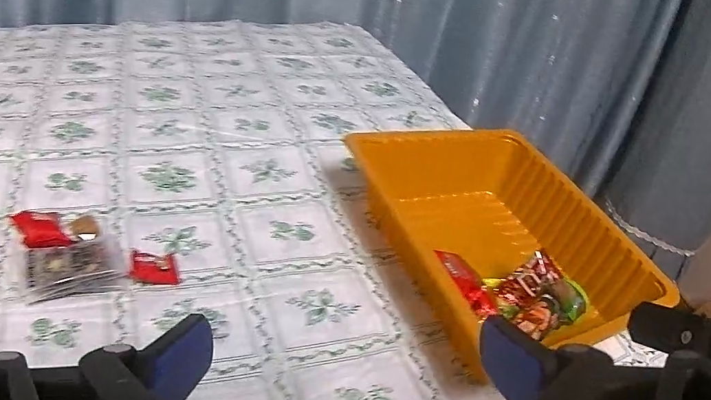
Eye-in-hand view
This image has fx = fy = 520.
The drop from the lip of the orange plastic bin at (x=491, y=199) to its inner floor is 66 mm.
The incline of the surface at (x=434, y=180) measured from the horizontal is 74°.
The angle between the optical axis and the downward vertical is 54°.
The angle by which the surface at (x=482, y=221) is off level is 1°.
